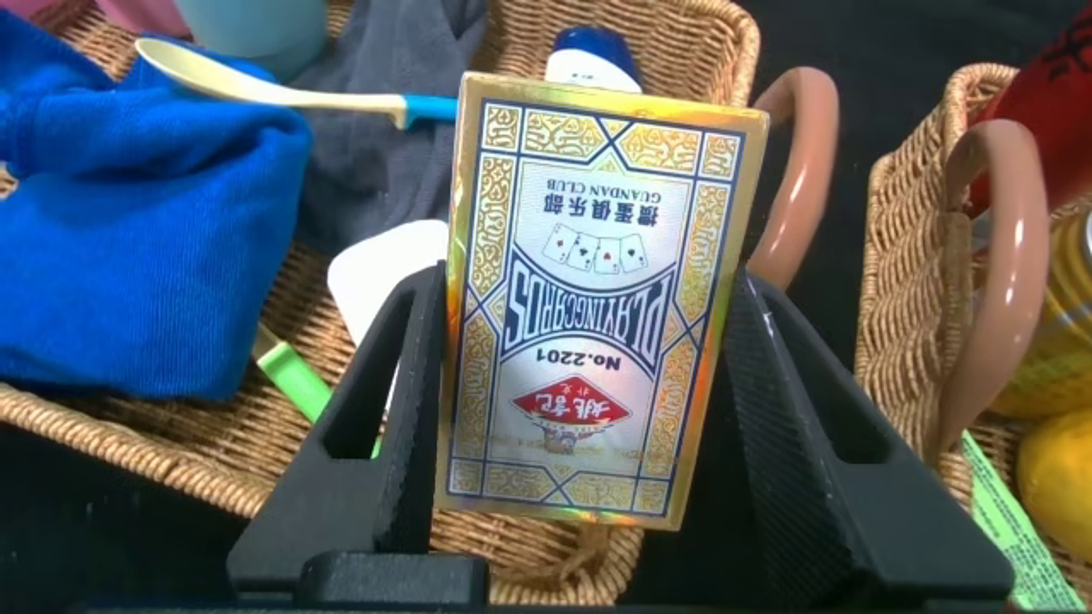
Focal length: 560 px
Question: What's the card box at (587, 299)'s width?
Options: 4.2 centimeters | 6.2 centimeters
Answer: 6.2 centimeters

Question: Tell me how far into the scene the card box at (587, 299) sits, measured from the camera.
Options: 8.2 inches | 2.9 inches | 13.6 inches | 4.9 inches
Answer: 4.9 inches

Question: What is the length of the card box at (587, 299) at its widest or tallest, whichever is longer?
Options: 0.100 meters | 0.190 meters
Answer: 0.100 meters

